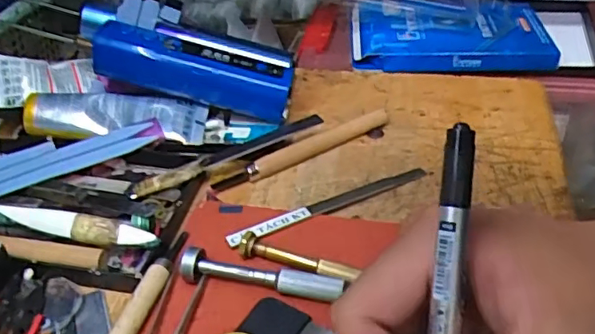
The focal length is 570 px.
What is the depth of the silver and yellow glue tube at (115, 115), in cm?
37.3
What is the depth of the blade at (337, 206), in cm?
32.8
